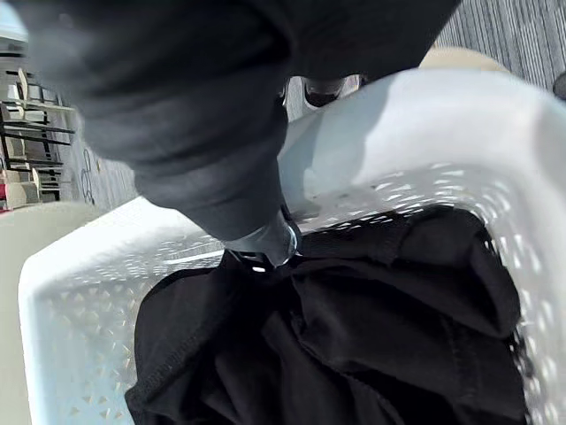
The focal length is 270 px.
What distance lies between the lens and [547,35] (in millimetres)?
434

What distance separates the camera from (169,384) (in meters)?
0.12

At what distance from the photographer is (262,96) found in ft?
0.16

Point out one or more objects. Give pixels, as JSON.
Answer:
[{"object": "black garment", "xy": [354, 336]}]

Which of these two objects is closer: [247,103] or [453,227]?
[247,103]

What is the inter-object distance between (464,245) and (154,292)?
167mm

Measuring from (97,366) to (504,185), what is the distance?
25.7 cm

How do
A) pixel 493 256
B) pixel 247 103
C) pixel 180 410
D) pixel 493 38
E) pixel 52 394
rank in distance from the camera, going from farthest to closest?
pixel 493 38
pixel 52 394
pixel 180 410
pixel 493 256
pixel 247 103

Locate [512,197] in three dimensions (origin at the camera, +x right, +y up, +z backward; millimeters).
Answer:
(65, 6, -73)

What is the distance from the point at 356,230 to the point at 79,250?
0.480 feet

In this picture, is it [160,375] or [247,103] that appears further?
[160,375]

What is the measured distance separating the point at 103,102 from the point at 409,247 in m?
0.10

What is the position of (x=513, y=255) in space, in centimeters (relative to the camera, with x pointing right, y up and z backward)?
(7.4, -1.1, -8.3)

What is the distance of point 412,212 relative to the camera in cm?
9.9

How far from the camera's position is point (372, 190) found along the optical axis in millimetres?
77

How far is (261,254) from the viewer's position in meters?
0.09

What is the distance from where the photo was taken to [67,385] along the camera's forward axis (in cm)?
17.9

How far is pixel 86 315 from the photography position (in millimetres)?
196
